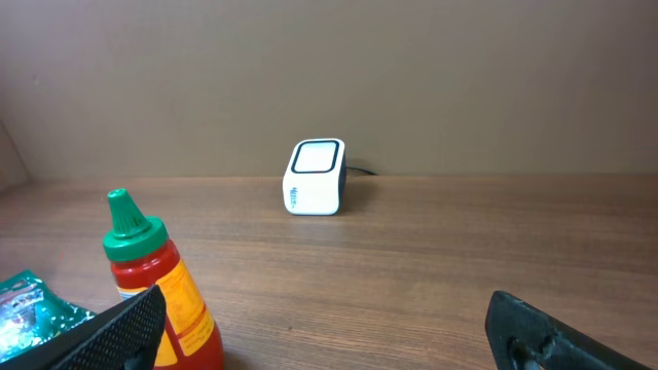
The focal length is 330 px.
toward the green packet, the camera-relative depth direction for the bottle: farther
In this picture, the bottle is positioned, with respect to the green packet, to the right.
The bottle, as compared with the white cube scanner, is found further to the left in the image.
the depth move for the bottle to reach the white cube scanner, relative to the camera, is farther
